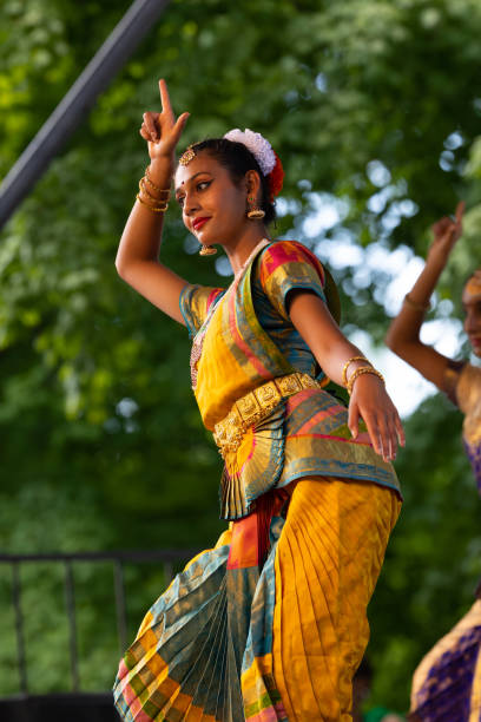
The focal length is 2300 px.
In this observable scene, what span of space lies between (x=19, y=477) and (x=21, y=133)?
3032 mm

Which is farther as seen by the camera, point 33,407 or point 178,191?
point 33,407

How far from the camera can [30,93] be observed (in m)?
17.4

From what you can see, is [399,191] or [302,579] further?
[399,191]

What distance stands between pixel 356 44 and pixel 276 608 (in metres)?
10.8

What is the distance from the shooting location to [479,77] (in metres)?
16.6

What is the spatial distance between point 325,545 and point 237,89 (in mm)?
12490

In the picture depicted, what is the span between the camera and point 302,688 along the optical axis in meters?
4.43

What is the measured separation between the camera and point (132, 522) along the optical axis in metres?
19.4

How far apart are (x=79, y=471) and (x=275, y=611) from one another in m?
14.7

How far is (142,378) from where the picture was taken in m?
18.2

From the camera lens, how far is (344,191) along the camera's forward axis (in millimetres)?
16547

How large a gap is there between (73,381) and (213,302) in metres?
10.7

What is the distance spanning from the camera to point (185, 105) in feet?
52.3

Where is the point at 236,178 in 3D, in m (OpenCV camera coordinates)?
(-0.01, -0.43, 5.39)

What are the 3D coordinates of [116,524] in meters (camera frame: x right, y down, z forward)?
(-1.04, 1.36, 19.11)

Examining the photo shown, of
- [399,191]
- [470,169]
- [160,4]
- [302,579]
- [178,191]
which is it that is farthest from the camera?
[399,191]

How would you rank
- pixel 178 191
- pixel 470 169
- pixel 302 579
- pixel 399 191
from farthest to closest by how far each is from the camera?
1. pixel 399 191
2. pixel 470 169
3. pixel 178 191
4. pixel 302 579

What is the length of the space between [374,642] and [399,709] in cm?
97

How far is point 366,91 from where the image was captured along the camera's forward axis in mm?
16406

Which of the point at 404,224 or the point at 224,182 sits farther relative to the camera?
the point at 404,224

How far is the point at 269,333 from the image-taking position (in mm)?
4984

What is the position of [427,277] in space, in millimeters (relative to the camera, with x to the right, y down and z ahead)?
(615, -273, 7555)
